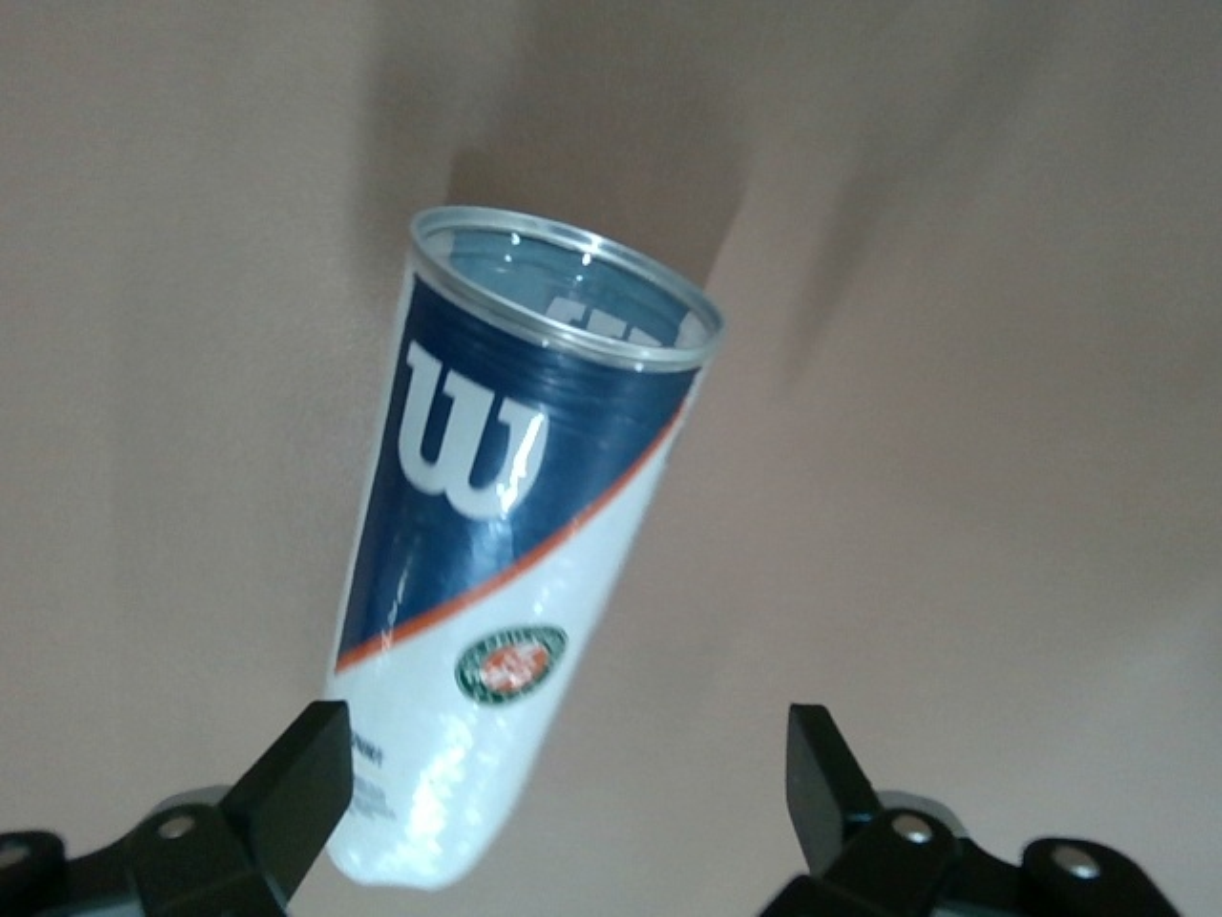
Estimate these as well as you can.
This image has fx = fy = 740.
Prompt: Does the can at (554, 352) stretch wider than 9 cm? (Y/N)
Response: N

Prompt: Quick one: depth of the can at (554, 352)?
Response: 14 cm

